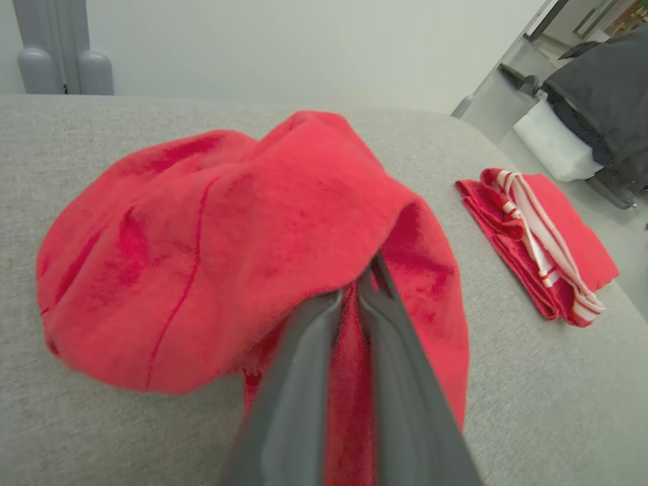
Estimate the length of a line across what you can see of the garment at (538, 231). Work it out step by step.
True size ≈ 16.8 cm
Edge pixels: (493, 169), (598, 315)
Size in the image = √((598 - 493)² + (315 - 169)²) = 180 px
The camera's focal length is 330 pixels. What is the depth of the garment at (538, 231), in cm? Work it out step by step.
Distance = focal length · true size / size in the image = 330 · 16.8 / 180 = 30.8 cm
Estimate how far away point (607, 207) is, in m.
1.56
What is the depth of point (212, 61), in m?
0.56
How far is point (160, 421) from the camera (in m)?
0.14
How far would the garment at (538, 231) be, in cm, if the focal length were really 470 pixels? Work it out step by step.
Distance = focal length · true size / size in the image = 470 · 16.8 / 180 = 43.9 cm
